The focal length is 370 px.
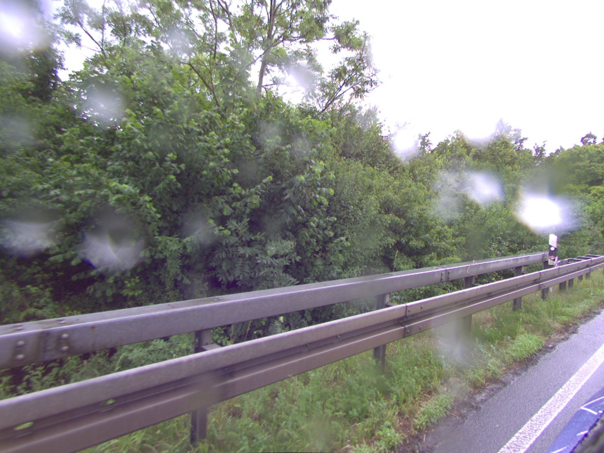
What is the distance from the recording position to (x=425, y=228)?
24.2 feet

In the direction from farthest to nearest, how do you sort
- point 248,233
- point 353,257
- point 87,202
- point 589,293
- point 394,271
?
point 589,293 > point 394,271 > point 353,257 > point 248,233 > point 87,202

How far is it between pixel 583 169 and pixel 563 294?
32934mm

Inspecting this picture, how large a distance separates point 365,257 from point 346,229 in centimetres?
92

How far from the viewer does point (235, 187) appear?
5.17 metres

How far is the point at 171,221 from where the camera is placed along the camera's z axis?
4962 mm

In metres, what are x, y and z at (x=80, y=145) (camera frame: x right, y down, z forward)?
(-3.18, -1.11, 5.27)

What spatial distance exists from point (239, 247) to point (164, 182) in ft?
4.26

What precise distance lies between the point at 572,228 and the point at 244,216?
41.4ft

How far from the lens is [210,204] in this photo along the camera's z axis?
15.1 ft

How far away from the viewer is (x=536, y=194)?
13845mm

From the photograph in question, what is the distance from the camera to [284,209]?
5020 mm

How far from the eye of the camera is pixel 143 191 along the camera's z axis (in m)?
4.68

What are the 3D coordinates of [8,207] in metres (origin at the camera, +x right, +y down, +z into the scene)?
(-2.97, -0.18, 3.71)

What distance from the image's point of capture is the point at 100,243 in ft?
13.1

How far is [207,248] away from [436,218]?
15.7 feet

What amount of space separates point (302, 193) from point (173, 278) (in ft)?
7.01

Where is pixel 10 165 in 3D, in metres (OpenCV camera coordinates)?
(-3.39, -0.69, 4.25)

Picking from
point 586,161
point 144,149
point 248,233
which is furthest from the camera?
point 586,161

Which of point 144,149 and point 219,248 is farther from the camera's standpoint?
point 219,248

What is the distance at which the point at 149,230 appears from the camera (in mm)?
4979

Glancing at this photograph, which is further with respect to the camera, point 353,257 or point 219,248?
point 353,257
